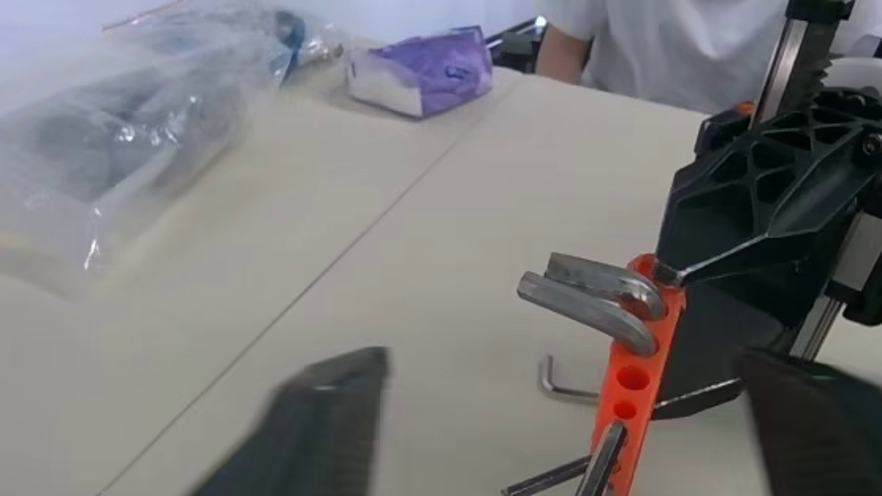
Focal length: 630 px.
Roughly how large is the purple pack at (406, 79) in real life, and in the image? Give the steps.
Real span: about 13.4 cm
Opposite edges: (350, 92), (489, 62)
Span in pixels = sqrt((489 - 350)^2 + (92 - 62)^2) = 142 px
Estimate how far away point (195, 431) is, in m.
0.27
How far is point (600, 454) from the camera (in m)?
0.10
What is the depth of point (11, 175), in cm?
34.1
